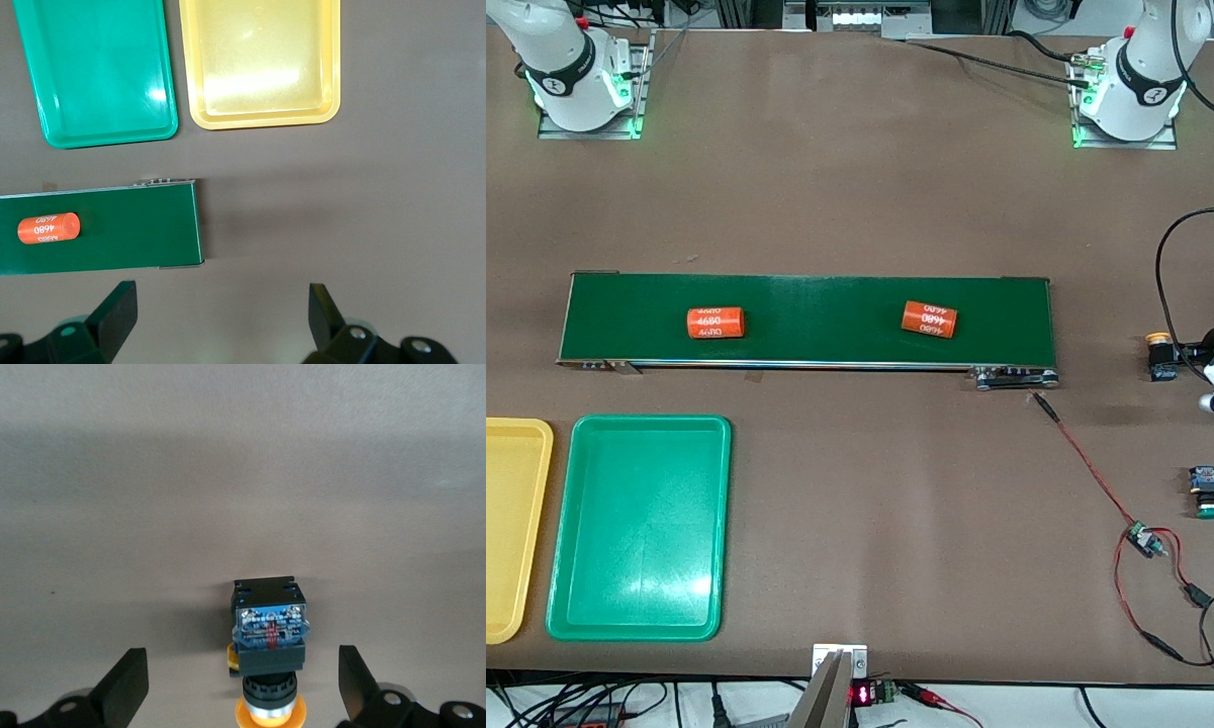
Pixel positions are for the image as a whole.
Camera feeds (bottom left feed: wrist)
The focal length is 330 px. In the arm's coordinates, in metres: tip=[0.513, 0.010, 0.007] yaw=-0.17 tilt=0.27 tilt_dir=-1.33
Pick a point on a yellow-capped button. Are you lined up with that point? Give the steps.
Yellow-capped button: at (271, 662)
Where the gripper would land: (245, 653)
Offset right in the image ≈ 0.012 m
Offset up in the image ≈ 0.000 m
Image right, in the arm's axes = (cos(yaw), sin(yaw)) = (cos(-0.17), sin(-0.17)) = (0.986, -0.169)
Image up, in the arm's axes = (-sin(yaw), cos(yaw)) = (0.169, 0.986)
Move = offset right × image right + offset up × image up = 0.012 × (0.986, -0.169) + 0.000 × (0.169, 0.986) = (0.012, -0.002) m
Target = tip + move = (0.513, 0.010) + (0.012, -0.002) = (0.525, 0.008) m
Distance to move = √(0.012² + (-0.002)²) = 0.012 m
Lined up (within 0.02 m)? 0.012 < 0.02, so yes
